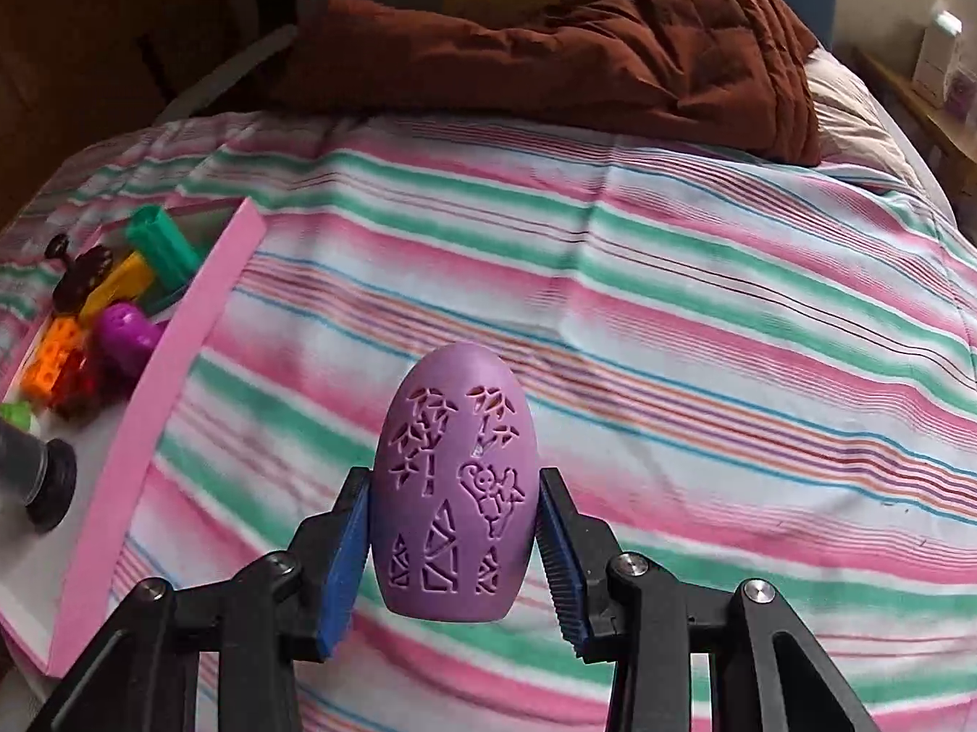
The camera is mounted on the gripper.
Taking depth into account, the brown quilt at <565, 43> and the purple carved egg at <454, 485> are 31cm apart.
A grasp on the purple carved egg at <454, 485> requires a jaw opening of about 4cm.
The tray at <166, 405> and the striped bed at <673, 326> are 26cm apart.
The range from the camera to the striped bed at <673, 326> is 20cm.
